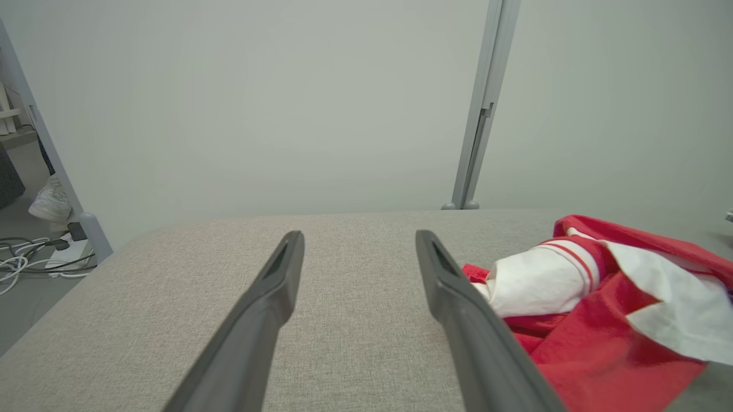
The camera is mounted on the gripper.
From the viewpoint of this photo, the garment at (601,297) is 198 mm away.
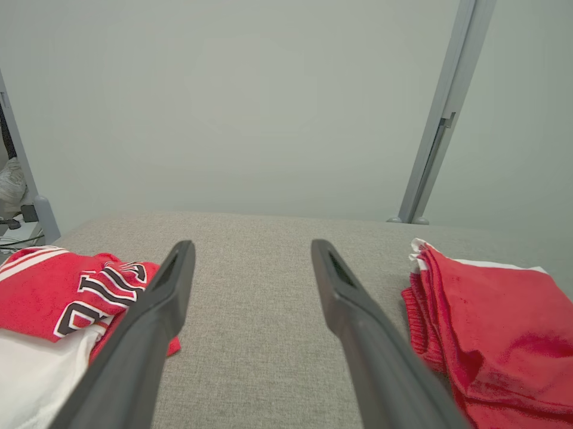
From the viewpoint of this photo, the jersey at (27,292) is 192 mm away.
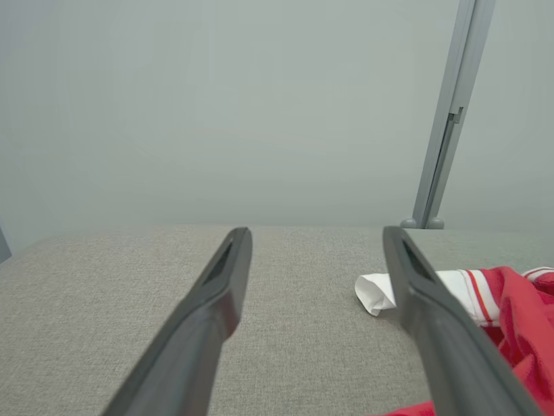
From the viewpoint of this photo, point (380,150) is 691 mm away.
